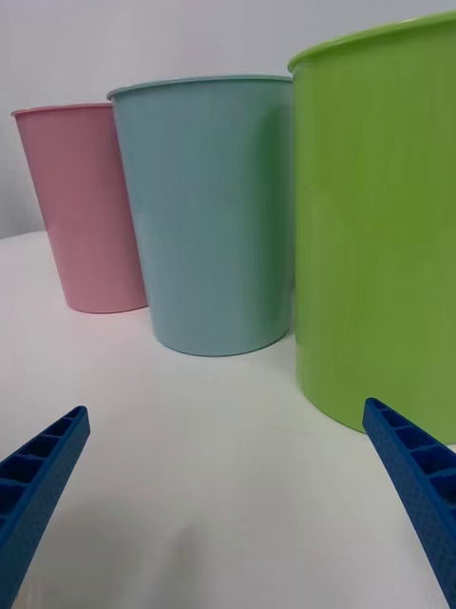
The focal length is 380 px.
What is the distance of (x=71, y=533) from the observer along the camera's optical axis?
195 millimetres

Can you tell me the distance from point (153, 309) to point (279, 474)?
203mm

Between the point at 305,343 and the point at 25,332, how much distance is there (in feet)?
1.060

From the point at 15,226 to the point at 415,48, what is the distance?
1.109 metres

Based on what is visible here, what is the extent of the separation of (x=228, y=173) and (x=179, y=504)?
22.4 cm

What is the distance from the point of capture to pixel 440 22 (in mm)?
150

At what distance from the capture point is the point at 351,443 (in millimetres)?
240

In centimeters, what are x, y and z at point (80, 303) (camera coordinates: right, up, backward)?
(-17.6, 0.5, -45.5)

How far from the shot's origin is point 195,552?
183 millimetres

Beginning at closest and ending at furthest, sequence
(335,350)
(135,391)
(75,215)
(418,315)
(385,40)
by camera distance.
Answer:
1. (385,40)
2. (418,315)
3. (335,350)
4. (135,391)
5. (75,215)

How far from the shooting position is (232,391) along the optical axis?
299 mm

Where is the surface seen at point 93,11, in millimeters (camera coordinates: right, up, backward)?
(-220, 499, -623)

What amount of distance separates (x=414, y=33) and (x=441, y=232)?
0.282 feet

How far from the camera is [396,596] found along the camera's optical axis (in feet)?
0.525

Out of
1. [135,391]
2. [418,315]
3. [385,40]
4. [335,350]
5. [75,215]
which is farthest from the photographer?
[75,215]

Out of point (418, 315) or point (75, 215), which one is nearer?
point (418, 315)

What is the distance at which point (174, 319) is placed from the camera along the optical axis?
345mm

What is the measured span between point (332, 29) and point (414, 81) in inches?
16.69

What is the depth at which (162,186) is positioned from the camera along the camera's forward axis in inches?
11.47

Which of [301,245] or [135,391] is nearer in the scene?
[301,245]

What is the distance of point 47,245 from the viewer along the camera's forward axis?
0.807 meters

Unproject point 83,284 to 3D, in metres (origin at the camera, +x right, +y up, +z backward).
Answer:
(-0.166, 0.027, -0.440)

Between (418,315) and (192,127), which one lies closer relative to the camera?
(418,315)
